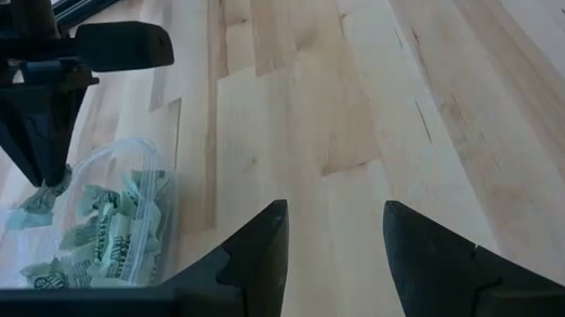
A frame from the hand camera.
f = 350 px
Q: From where this photo was taken, how far away is the packet at x=37, y=199?
A: ~246 mm.
Q: What distance separates the spot at pixel x=79, y=190 from the camera?
A: ~320 mm.
Q: Range to the spot at pixel x=182, y=41?
A: ~417 mm.
Q: How far is the spot at pixel x=182, y=41 to the packet at x=37, y=199?
A: ~243 mm.
Q: Estimate the distance from the camera to the spot at pixel x=106, y=266.
A: ~234 mm.
